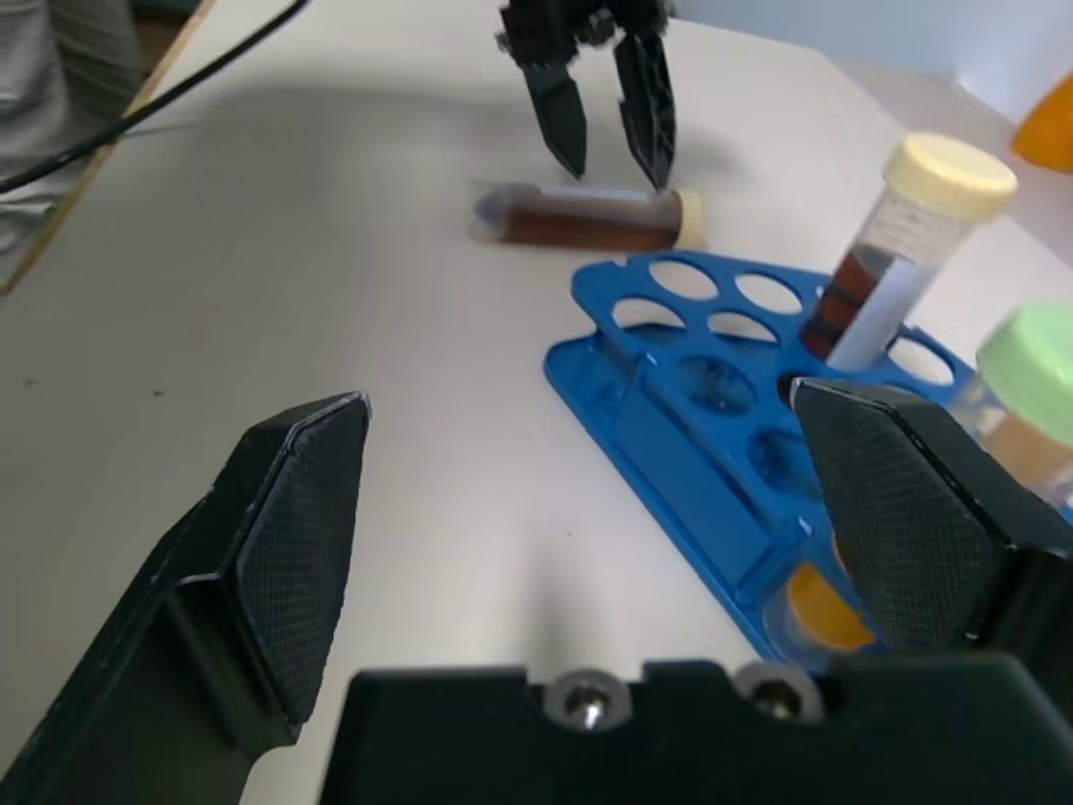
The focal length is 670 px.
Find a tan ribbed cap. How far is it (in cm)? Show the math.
Pixel: (956, 180)
Endpoints: (895, 150), (1003, 204)
Apparent size = sqrt((1003 - 895)^2 + (204 - 150)^2) = 121 px
Real size ≈ 3.2 cm
Distance = focal length * real size / apparent size = 670 * 3.2 / 121 = 17.7 cm
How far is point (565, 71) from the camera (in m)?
0.323
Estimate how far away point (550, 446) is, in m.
0.241
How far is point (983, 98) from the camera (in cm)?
74.2
